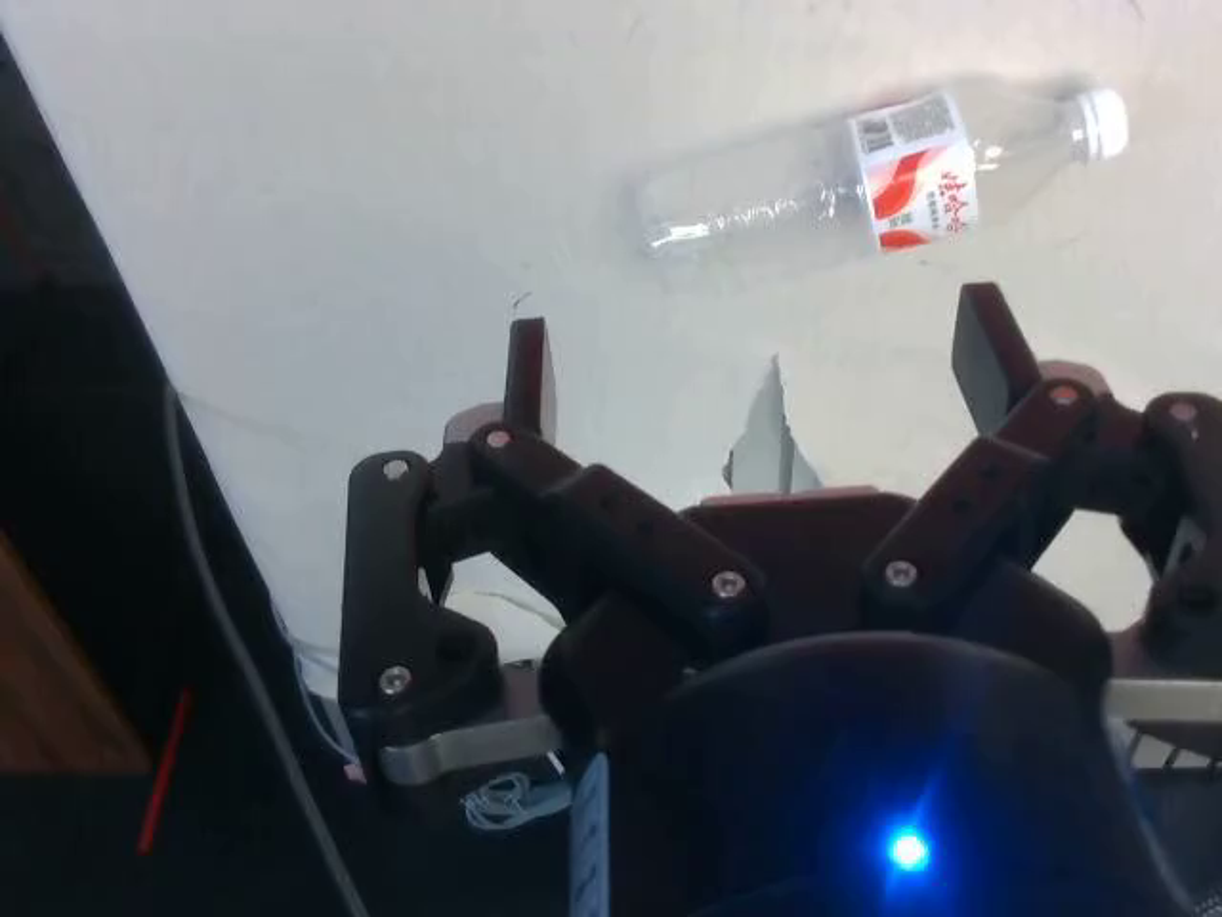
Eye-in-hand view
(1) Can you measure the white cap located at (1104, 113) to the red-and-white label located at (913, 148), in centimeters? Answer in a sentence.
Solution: The real-world distance between the white cap located at (1104, 113) and the red-and-white label located at (913, 148) is approximately 8.7cm.
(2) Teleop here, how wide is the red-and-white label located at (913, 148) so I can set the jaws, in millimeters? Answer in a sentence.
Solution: The red-and-white label located at (913, 148) measures 50mm across.
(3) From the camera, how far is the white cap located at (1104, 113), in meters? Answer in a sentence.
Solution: The camera sees the white cap located at (1104, 113) at a depth of 0.530m.
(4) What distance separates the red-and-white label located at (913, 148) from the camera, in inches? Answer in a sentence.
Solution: The range from the camera to the red-and-white label located at (913, 148) is 20.9in.
